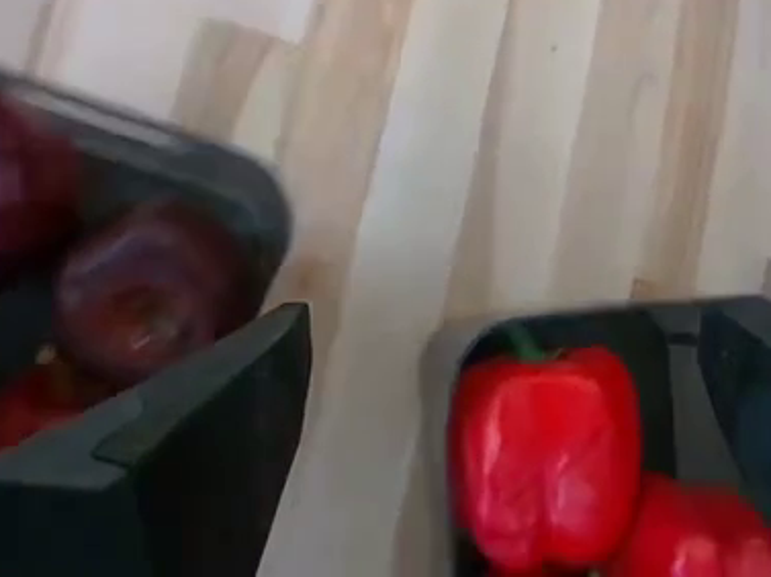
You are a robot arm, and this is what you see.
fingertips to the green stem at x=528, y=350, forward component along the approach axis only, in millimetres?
Roughly 131 millimetres ahead of the tips.
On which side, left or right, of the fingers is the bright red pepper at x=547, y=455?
My answer: right.
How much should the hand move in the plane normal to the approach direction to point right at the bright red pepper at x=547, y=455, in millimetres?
It's 24 millimetres to the right and 102 millimetres down.
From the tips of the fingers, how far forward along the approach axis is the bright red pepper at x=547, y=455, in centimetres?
9.2 centimetres from the fingertips.
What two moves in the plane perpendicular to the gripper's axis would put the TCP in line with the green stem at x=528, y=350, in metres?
In the tool frame, pointing the fingers straight at the green stem at x=528, y=350 calls for a shift of 0.020 metres to the right and 0.084 metres down.
